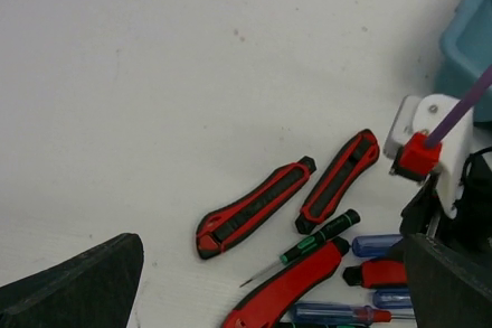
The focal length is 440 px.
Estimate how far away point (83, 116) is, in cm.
42.2
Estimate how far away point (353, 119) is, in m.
0.530
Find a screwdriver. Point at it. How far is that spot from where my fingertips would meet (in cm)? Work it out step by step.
Where the fingertips would meet: at (271, 243), depth ~ 14.9 cm
Screwdriver: at (349, 217), depth ~ 46.1 cm
Ahead = object depth - fingertip depth = 46.1 - 14.9 = 31.2 cm
Right of the fingertips ~ 6.9 cm
Down from the fingertips ~ 0.7 cm
Total distance = sqrt(ahead**2 + right**2 + down**2) = sqrt(31.2**2 + 6.9**2 + 0.7**2) = 32.0 cm
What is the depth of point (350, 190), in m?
0.491
